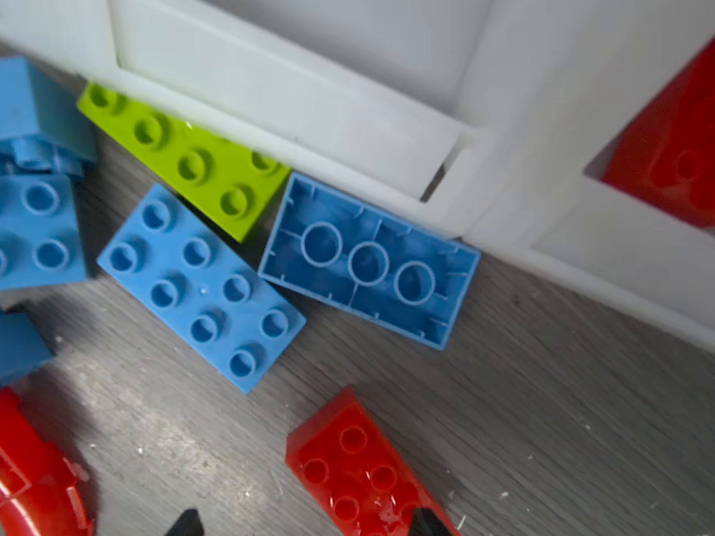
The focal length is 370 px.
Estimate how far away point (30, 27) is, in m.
0.097
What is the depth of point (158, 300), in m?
0.117
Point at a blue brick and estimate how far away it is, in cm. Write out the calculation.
Position in the image: (164, 254)
Edges: (127, 221), (277, 356)
Size in pixels = √((277 − 127)² + (356 − 221)²) = 202 px
Actual size ≈ 6.2 cm
Distance from the camera = focal length × actual size / size in pixels = 370 × 6.2 / 202 = 11.4 cm
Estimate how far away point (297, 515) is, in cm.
14.9
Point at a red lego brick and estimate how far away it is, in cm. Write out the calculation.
Position in the image: (342, 458)
Edges: (336, 524), (407, 466)
Size in pixels = √((407 − 336)² + (524 − 466)²) = 92 px
Actual size ≈ 3.0 cm
Distance from the camera = focal length × actual size / size in pixels = 370 × 3.0 / 92 = 12.1 cm
